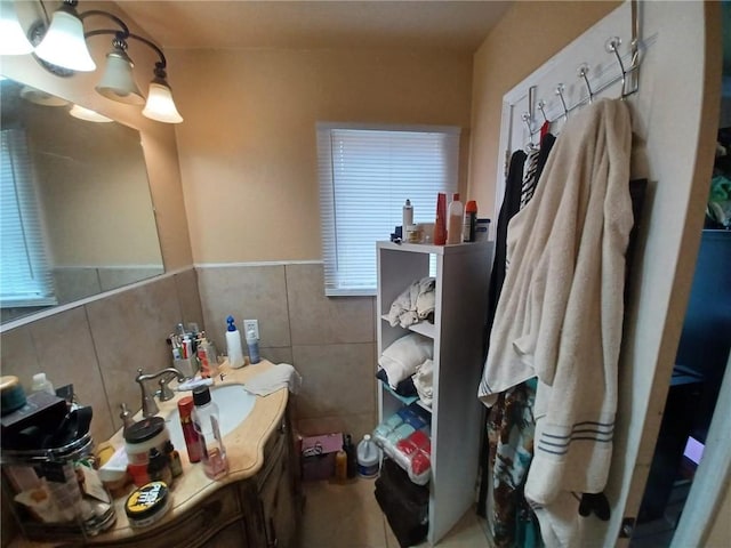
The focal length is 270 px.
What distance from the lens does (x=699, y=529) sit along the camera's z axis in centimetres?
60

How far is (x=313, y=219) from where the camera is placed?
1437mm

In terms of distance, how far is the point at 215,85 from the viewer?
1.29m

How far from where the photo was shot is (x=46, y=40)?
26.5 inches

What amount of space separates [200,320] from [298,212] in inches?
30.9

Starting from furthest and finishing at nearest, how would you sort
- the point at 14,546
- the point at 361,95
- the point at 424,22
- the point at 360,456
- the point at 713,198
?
the point at 360,456
the point at 361,95
the point at 424,22
the point at 713,198
the point at 14,546

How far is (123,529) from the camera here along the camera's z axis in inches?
24.0

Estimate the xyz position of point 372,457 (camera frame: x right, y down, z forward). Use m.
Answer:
(0.04, 1.10, 1.61)

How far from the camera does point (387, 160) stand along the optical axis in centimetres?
141

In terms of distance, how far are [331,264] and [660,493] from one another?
5.25ft

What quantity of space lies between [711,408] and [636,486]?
56cm

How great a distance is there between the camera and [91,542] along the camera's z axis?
59 centimetres

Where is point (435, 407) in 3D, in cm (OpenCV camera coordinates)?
(28, 52, 106)

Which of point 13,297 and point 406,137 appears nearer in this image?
point 13,297

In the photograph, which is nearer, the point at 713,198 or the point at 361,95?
the point at 713,198

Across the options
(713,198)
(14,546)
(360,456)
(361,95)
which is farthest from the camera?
(360,456)

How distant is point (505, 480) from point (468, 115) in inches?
64.2

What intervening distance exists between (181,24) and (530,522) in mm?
2336

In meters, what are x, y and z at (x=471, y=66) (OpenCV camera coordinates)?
(0.53, -1.05, 1.36)

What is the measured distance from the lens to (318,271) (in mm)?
1482

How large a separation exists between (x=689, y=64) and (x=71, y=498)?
4.85ft

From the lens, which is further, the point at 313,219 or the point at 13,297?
the point at 313,219

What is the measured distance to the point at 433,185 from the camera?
4.82 feet
